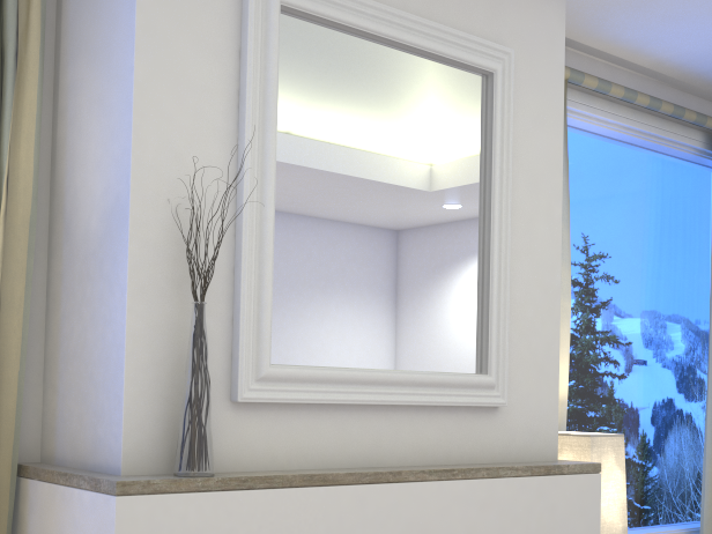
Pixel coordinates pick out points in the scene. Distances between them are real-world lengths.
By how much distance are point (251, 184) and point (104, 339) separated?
45cm

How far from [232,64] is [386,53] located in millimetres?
442

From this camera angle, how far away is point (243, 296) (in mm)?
2142

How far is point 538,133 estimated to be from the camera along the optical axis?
285 centimetres

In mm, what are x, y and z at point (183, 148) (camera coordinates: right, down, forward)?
(-353, -240, 2113)

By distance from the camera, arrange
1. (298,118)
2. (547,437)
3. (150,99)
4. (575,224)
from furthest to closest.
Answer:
1. (575,224)
2. (547,437)
3. (298,118)
4. (150,99)

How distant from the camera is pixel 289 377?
2195mm

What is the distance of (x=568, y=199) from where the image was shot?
3.40 m

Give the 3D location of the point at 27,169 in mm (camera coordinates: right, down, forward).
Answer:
(-712, -210, 2228)

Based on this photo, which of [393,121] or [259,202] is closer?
[259,202]

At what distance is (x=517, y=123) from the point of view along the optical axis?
110 inches

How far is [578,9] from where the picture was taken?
3238mm

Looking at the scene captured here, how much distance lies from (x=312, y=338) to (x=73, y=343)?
518mm

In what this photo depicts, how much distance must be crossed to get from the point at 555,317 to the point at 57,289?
1351mm

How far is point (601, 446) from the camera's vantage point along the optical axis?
297cm

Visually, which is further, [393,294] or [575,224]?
[575,224]

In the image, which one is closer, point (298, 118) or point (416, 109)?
point (298, 118)

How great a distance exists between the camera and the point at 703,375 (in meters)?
4.15

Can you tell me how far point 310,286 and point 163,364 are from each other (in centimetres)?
40

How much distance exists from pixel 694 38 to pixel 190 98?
201 centimetres

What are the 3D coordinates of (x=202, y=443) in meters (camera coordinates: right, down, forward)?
(-0.30, 0.34, 1.98)

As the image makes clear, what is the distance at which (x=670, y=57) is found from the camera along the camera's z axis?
365 centimetres

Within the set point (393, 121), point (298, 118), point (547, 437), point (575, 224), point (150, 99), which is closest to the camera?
point (150, 99)
